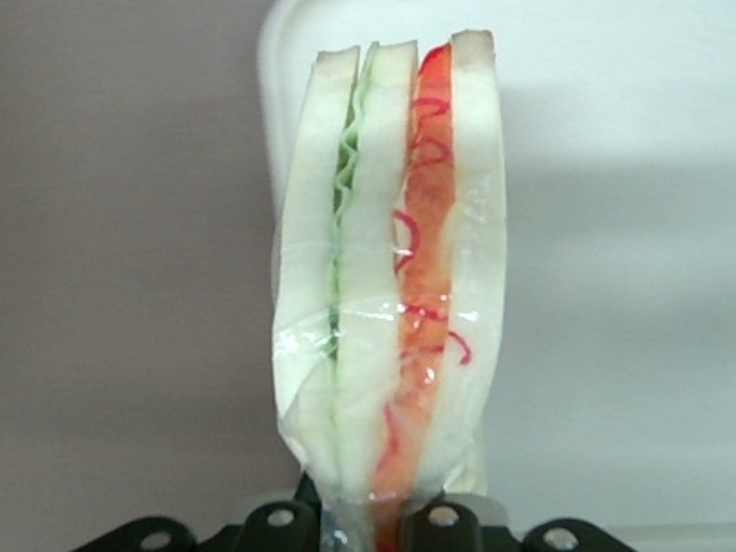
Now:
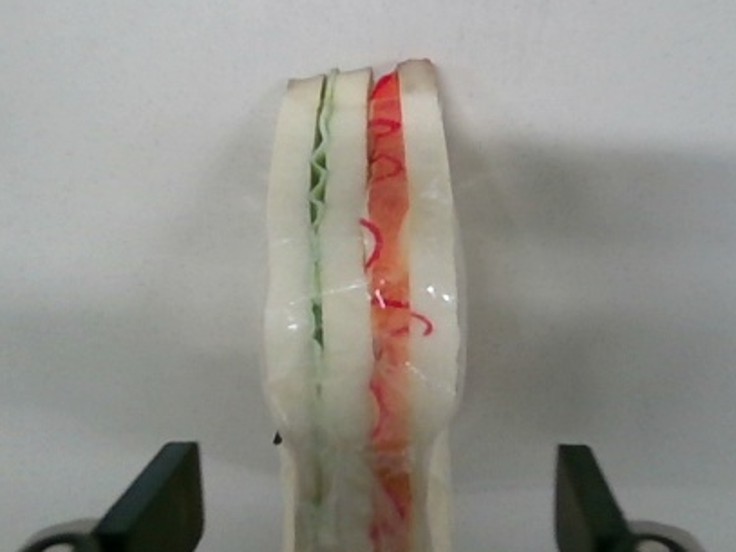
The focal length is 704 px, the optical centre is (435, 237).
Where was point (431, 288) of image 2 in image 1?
moved
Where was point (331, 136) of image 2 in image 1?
moved
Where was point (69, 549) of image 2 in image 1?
on the gripper
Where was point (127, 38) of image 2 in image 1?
[539, 70]
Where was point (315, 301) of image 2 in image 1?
moved
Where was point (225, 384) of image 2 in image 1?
[611, 349]
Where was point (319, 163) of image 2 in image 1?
moved
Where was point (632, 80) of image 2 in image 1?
out of view
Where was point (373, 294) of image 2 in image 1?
moved
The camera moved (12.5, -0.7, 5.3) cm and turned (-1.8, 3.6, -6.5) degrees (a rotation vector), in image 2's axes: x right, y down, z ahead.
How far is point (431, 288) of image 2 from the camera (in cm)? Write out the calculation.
In image 1: it moved, so can't triangulate
Depth by eye ≈ 16.0 cm
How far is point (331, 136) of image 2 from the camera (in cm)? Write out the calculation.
In image 1: it moved, so can't triangulate
Depth by eye ≈ 18.1 cm
